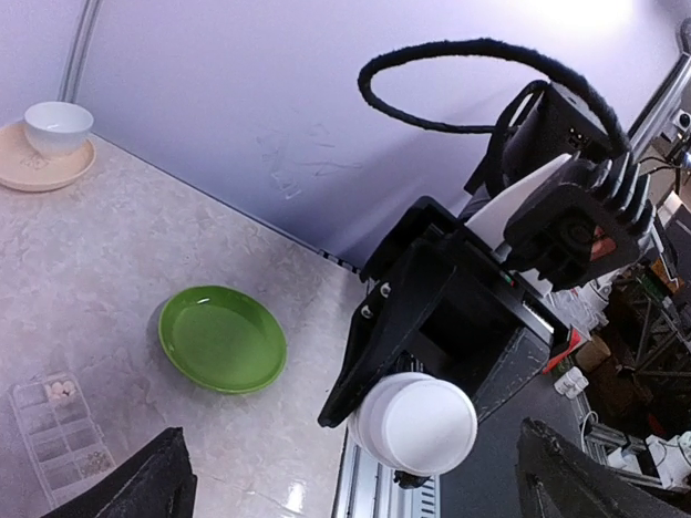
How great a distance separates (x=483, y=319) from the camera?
0.17 metres

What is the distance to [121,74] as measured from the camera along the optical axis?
626mm

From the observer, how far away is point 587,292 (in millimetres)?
1193

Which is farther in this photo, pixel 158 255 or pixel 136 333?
pixel 158 255

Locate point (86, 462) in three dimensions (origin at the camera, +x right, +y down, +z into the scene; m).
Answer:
(-0.220, 0.172, 0.250)

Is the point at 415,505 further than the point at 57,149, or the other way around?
the point at 57,149

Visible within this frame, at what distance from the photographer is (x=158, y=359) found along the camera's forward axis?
0.37m

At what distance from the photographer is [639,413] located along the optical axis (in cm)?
247.7

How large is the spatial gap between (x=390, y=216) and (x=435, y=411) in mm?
625

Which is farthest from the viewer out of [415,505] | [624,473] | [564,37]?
[624,473]

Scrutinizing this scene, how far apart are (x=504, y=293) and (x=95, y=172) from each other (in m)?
0.62

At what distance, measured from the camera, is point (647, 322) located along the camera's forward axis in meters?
3.00

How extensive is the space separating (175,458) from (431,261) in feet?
0.38

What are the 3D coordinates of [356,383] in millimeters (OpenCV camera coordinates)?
(4, 44, 134)

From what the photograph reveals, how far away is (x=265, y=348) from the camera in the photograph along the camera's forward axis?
44.9cm

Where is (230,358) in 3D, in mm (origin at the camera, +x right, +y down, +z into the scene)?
(-128, 110, 415)

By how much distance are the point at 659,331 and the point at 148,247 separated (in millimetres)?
4096

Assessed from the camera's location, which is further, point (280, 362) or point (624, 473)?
point (624, 473)

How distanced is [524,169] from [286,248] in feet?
1.60

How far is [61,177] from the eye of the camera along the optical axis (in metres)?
0.47

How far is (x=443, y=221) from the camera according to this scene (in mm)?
175

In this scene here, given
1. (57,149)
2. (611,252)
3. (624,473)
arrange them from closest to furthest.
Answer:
(611,252), (57,149), (624,473)

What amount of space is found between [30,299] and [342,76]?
1.806 ft
